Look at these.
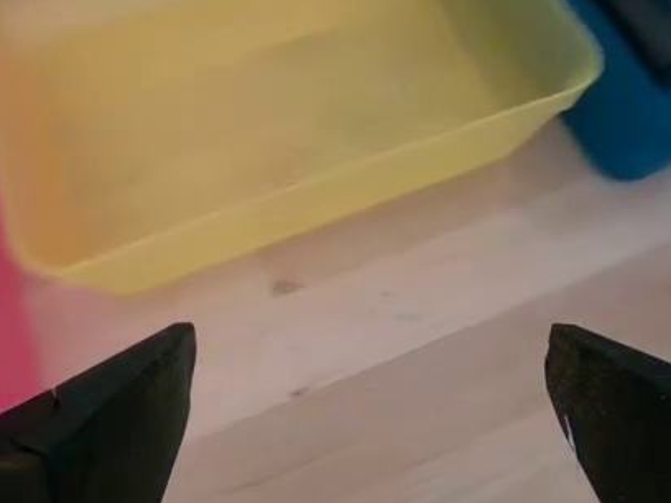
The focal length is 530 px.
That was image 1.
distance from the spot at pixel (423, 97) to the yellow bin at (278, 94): 8.1 cm
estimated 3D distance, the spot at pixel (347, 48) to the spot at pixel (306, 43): 2.4 cm
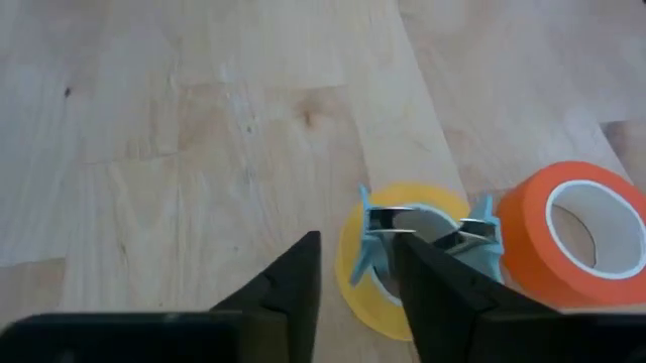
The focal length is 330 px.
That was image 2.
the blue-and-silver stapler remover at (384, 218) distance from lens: 12.1 cm
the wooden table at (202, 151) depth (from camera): 16.5 cm
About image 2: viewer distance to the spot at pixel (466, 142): 17.6 cm
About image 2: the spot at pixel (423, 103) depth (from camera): 18.6 cm
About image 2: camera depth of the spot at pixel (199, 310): 13.5 cm
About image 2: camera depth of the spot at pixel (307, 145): 17.0 cm
